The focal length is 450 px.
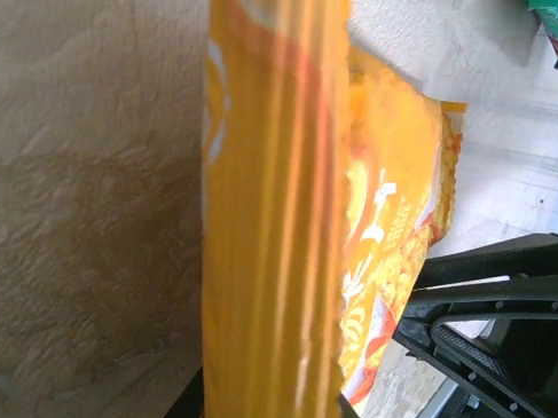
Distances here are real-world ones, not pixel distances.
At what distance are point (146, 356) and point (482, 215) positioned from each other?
26.0cm

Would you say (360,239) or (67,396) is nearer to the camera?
(67,396)

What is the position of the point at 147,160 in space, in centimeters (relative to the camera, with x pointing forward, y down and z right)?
(7.4, -0.8, -2.2)

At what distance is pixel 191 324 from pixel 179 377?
13 mm

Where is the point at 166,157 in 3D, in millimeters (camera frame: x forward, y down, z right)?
(77, -9, -19)

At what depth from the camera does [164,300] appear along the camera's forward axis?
8.6 cm

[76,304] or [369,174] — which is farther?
[369,174]

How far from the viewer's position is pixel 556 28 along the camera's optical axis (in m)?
0.222

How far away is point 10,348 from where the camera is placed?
6.3cm

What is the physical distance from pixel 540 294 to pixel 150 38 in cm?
13.4

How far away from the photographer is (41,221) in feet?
0.203

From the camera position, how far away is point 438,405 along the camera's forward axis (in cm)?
40.1

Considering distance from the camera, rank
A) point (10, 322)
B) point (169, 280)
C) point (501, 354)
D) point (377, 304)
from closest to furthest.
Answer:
point (10, 322)
point (169, 280)
point (377, 304)
point (501, 354)

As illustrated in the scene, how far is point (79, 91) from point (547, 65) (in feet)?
1.081

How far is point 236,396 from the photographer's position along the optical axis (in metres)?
0.055

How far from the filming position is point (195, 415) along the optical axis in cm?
6.9

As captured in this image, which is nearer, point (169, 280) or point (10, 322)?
point (10, 322)

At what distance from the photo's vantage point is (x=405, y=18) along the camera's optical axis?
5.13 inches

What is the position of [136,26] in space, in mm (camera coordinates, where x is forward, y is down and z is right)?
(65, -27, -21)

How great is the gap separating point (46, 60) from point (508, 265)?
16.7 centimetres

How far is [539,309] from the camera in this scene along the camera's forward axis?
0.467ft

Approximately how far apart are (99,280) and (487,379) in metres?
0.140

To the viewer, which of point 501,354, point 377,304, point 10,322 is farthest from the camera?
point 501,354
